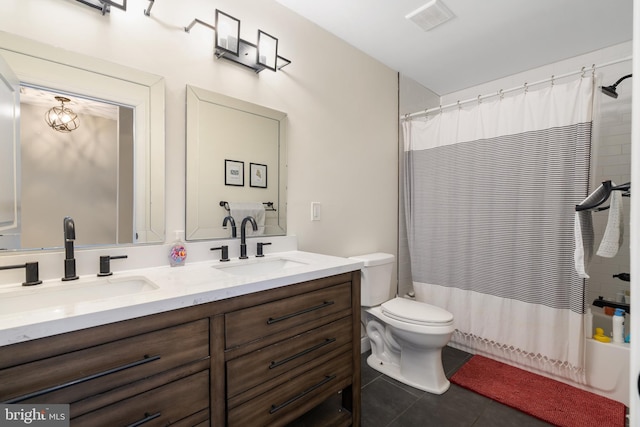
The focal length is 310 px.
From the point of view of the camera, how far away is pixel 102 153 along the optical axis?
130cm

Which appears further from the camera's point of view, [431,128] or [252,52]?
[431,128]

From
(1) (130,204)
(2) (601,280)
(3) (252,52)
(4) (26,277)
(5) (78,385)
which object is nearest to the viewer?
(5) (78,385)

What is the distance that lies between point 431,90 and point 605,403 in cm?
290

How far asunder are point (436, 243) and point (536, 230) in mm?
716

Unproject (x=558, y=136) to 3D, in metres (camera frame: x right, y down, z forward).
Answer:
(1.59, -0.51, 2.03)

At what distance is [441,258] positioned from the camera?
101 inches

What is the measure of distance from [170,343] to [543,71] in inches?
140

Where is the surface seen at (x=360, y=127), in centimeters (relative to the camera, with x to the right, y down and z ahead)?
(33, -70, 248)

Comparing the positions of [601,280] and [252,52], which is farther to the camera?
[601,280]

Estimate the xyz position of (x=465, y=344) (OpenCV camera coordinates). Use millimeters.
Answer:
(1192, 1073, 2500)

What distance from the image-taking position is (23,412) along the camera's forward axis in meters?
0.74

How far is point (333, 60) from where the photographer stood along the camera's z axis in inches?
89.3

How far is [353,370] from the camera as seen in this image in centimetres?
157

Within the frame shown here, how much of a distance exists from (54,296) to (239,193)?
0.92 meters

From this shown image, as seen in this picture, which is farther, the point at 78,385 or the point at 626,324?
the point at 626,324

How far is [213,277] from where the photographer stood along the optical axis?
1232mm

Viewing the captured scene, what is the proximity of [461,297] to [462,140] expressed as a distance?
127 cm

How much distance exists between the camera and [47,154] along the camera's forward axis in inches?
46.2

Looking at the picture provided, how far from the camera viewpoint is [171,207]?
1.49 meters

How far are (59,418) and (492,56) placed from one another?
11.1ft

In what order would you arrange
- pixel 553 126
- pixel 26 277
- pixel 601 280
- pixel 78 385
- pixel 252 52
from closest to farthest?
pixel 78 385, pixel 26 277, pixel 252 52, pixel 553 126, pixel 601 280

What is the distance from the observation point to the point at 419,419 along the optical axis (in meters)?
1.70
